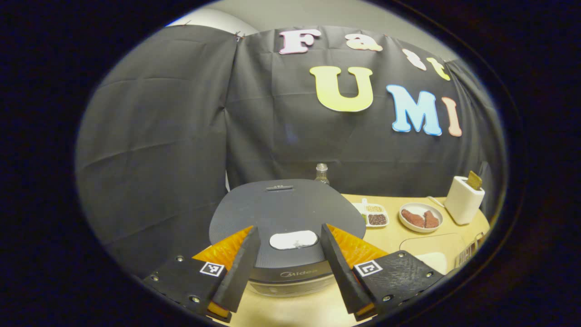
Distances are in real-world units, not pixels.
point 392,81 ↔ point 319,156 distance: 66.8 centimetres
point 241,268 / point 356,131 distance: 73.8 centimetres
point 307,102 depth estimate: 69.3 centimetres
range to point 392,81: 52.5 centimetres
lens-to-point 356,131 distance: 65.6 centimetres
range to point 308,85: 67.4 centimetres
